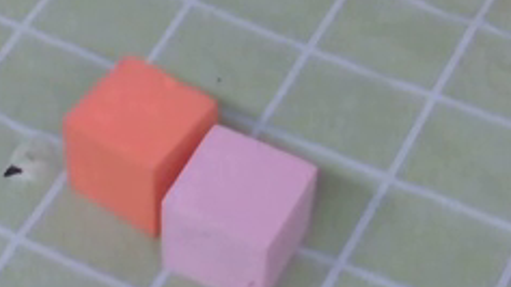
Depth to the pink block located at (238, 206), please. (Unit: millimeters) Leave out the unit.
388
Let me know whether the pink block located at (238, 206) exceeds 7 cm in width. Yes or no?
No
